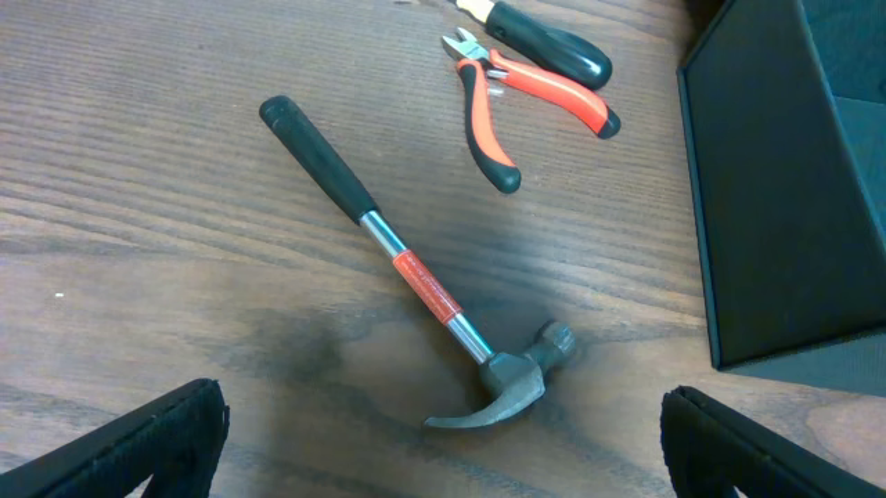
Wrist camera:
Question: Looking at the image, is the pliers located at column 485, row 62 situated on the gripper's left or right?
(A) left
(B) right
Answer: B

Question: What move in the gripper's own frame would carry the fingertips to the screwdriver located at column 564, row 54?
(A) 2.5 inches right / 2.4 inches up / 7.6 inches forward
(B) 2.5 inches left / 2.4 inches down / 7.6 inches forward
(C) 2.5 inches left / 2.4 inches up / 7.6 inches forward
(D) 2.5 inches right / 2.4 inches down / 7.6 inches forward
Answer: A

Question: Would the gripper have to move left or right to meet the hammer located at column 512, row 372?
(A) right
(B) left
Answer: A

Question: I need the approach-axis distance from the fingertips to the pliers located at column 485, row 62.
(A) 3.8 inches
(B) 1.9 inches
(C) 7.5 inches
Answer: C

Question: Find the distance between the hammer located at column 512, row 372 and the camera.
(A) 13.3 inches
(B) 6.5 inches
Answer: B

